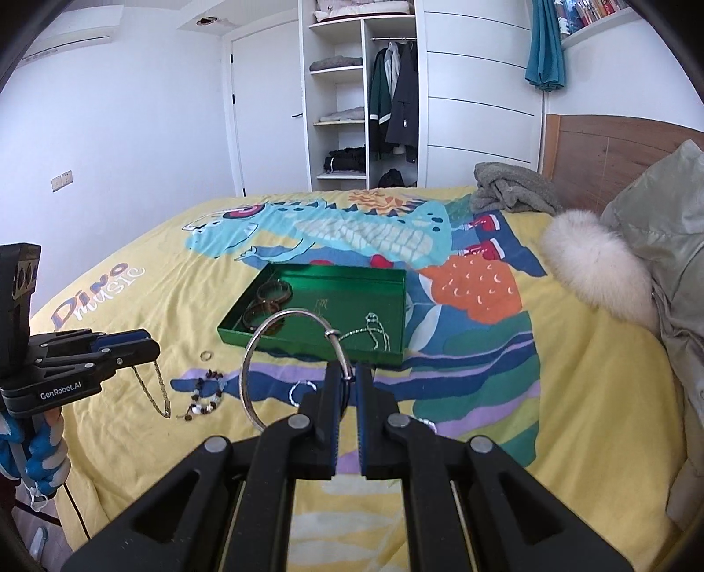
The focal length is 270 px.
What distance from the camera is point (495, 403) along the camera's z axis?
0.27m

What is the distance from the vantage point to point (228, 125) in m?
2.10

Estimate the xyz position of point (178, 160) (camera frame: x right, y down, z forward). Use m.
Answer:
(-1.453, -1.162, 1.763)

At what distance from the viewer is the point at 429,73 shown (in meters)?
1.06

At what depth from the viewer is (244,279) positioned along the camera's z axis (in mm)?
582

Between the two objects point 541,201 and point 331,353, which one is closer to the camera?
point 331,353

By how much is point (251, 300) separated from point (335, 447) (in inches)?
18.83

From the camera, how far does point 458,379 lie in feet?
1.08

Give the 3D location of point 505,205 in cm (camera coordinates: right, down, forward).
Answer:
(47.4, -27.4, 68.4)

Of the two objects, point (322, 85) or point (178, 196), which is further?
point (178, 196)

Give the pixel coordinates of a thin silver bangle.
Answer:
(263, 352)

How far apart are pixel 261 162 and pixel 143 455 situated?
8.508ft

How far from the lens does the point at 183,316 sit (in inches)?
19.28

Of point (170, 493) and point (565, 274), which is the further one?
point (565, 274)

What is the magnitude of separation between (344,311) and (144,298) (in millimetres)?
521

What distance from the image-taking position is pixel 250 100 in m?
1.92

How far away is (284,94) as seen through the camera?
1.82 m

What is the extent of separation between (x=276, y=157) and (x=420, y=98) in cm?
149.6

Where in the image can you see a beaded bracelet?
(204, 396)
